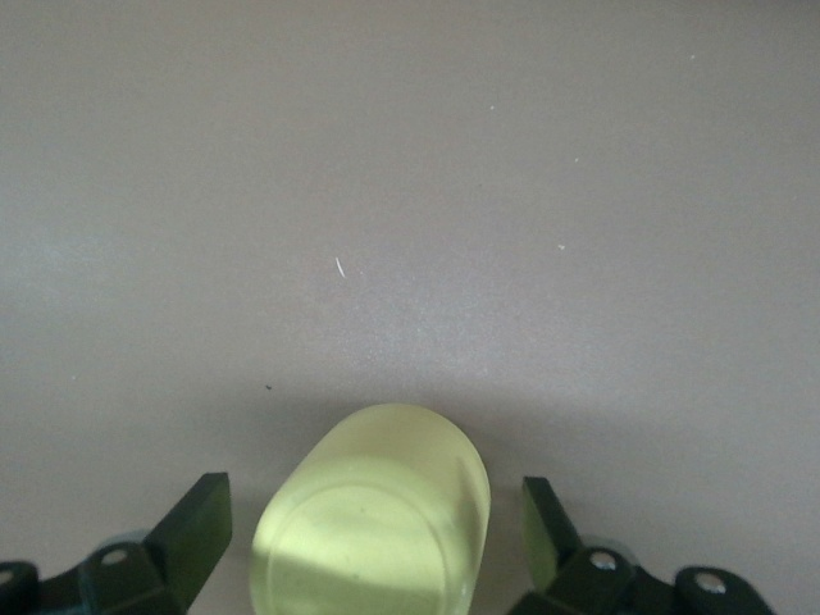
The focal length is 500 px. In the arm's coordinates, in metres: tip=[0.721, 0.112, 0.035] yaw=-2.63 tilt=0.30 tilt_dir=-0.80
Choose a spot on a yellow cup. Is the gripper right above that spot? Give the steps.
Yellow cup: at (374, 514)
Spot straight below the gripper: (380, 489)
Gap right in the picture ≈ 0.005 m
Gap up in the picture ≈ 0.003 m
Picture right, in the arm's axes = (cos(yaw), sin(yaw)) = (cos(-2.63), sin(-2.63)) = (-0.872, -0.490)
Picture up, in the arm's axes = (-sin(yaw), cos(yaw)) = (0.490, -0.872)
Move = gap right × picture right + gap up × picture up = 0.005 × (-0.872, -0.490) + 0.003 × (0.490, -0.872) = (-0.003, -0.005) m
New position = tip + move = (0.721, 0.112) + (-0.003, -0.005) = (0.718, 0.107) m
Length of the move = √((-0.003)² + (-0.005)²) = 0.006 m
Lined up (within 0.02 m)? 0.006 < 0.02, so yes
